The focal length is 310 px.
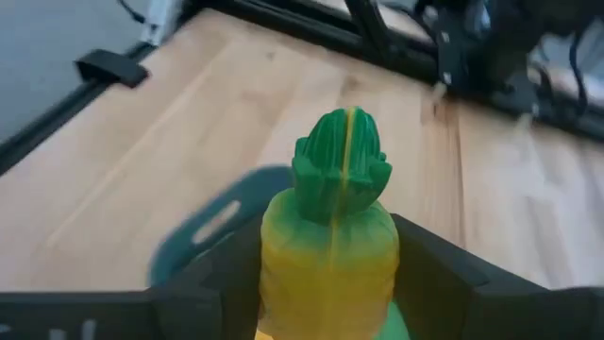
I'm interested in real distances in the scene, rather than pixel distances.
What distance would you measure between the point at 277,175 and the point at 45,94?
0.687 feet

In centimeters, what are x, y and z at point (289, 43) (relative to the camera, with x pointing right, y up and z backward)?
(-1.3, 15.7, -37.6)

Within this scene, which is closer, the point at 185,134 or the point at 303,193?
the point at 303,193

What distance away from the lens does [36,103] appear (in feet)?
0.82

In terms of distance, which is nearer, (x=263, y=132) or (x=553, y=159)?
(x=263, y=132)

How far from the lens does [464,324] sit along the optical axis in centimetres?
6.3

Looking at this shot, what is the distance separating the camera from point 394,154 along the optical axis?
0.964 feet

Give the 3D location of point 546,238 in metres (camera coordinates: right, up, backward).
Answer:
(0.218, -0.058, -0.267)

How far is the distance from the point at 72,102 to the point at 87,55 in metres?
0.06

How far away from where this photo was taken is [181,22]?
357 mm

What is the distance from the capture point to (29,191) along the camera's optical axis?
0.20 meters

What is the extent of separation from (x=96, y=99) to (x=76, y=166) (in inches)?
2.89

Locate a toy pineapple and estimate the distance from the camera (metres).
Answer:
[328, 235], 0.078 metres

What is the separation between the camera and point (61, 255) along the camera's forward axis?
183 millimetres

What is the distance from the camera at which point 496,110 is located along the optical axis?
36.9cm

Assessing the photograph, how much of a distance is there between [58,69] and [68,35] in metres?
0.06

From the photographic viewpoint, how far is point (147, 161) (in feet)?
0.77

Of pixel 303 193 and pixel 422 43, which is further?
pixel 422 43
